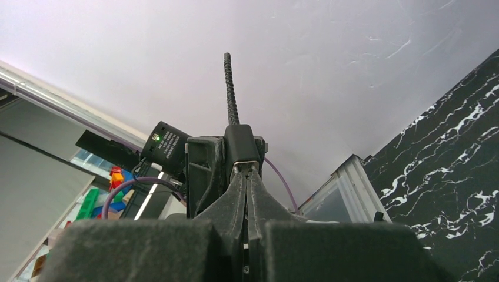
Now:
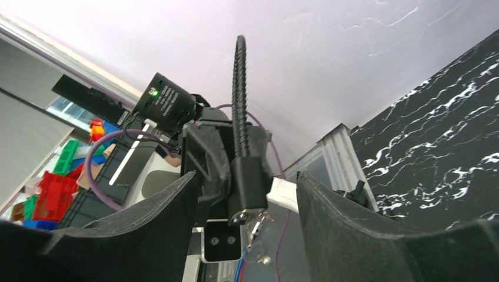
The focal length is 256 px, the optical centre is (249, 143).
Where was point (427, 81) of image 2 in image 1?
[433, 107]
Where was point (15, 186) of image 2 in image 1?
[38, 239]
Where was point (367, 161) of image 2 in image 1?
[384, 190]
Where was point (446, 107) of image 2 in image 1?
[457, 131]
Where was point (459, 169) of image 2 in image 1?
[481, 193]
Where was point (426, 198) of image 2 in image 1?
[452, 227]
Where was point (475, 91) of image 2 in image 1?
[483, 113]
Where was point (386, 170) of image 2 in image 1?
[404, 199]
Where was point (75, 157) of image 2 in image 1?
[96, 205]
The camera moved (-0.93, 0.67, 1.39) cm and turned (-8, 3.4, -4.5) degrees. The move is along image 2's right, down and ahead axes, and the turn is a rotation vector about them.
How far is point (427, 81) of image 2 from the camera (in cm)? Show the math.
Same point in image 1: (433, 107)
Lens distortion: small
Corrected for the turn = (433, 107) rotated by (8, -3.4, 4.5) degrees = (419, 86)
Parallax in x = 419 - 427 = -8 px, too small to triangulate
Depth by eye ≈ 58.6 cm
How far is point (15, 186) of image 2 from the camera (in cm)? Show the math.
Same point in image 1: (38, 239)
Lens distortion: small
Corrected for the turn = (38, 239) rotated by (8, -3.4, 4.5) degrees = (14, 187)
Parallax in x = 14 - 15 = -1 px, too small to triangulate
Depth by eye ≈ 204.2 cm
